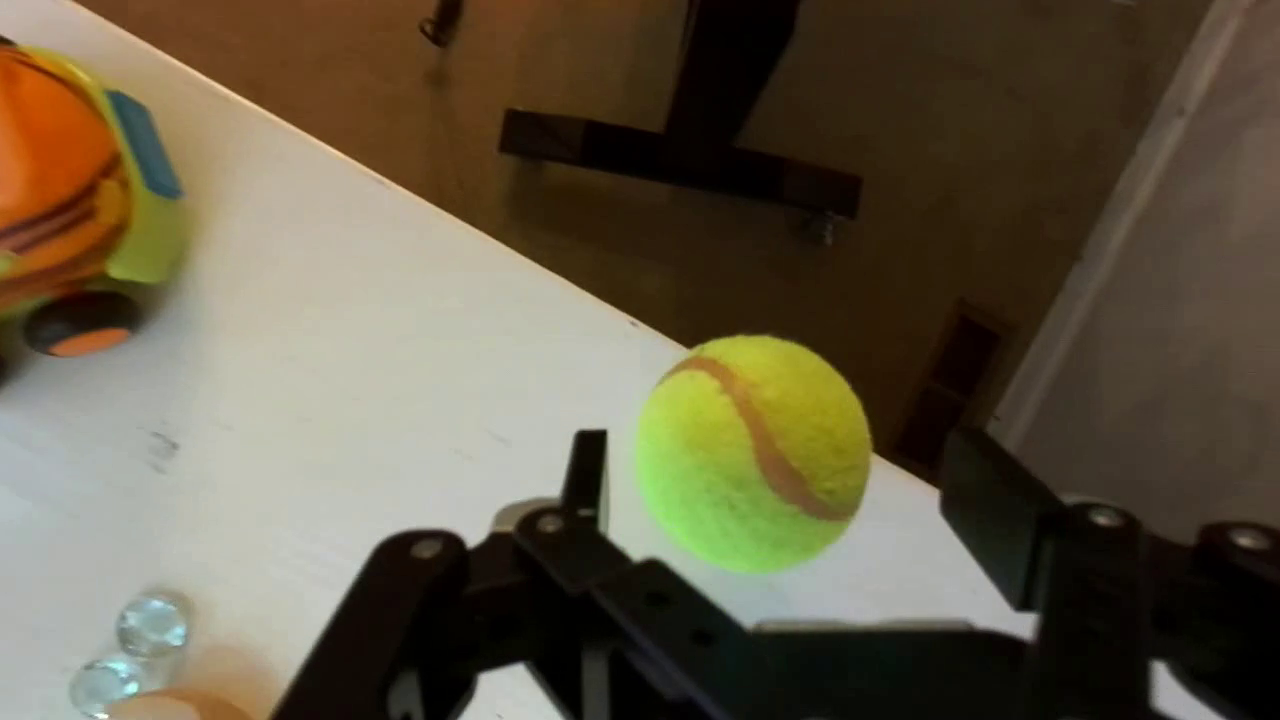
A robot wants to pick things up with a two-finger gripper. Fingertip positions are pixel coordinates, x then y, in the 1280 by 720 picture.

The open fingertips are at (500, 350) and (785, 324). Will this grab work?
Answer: No

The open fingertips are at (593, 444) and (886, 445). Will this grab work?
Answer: Yes

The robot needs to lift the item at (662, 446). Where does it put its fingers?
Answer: [[680, 584], [802, 310]]

